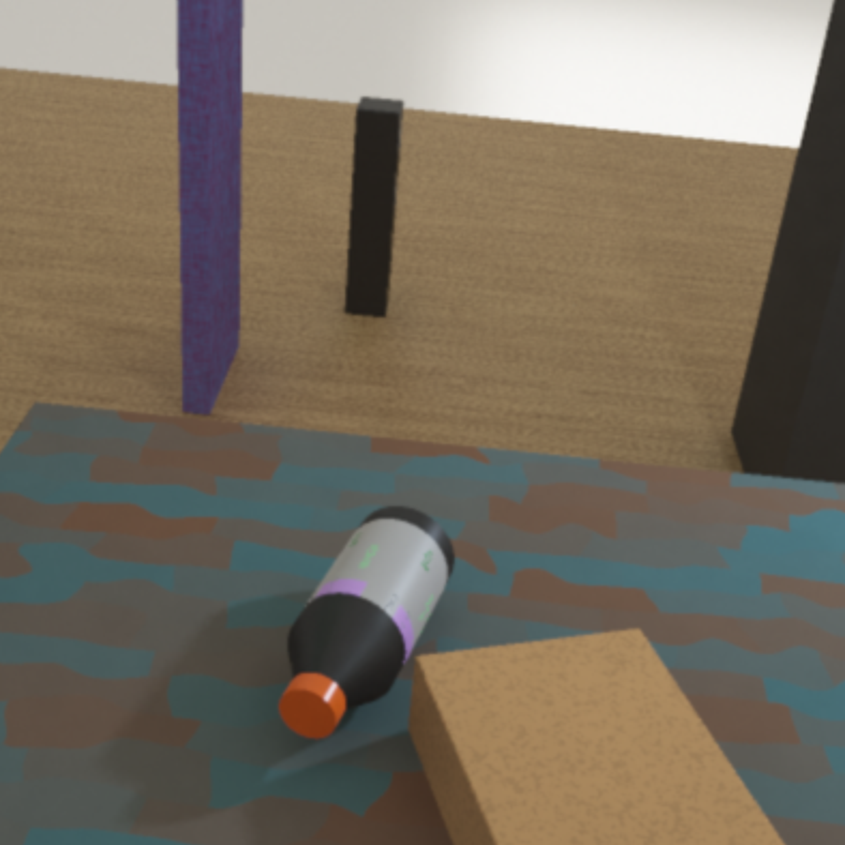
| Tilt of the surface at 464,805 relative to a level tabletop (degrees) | 90 |
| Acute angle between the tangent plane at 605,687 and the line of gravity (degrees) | 90 |
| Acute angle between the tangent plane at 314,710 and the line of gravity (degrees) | 0 |
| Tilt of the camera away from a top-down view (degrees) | 61 |
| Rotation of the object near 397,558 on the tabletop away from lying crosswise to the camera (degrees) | 72 |
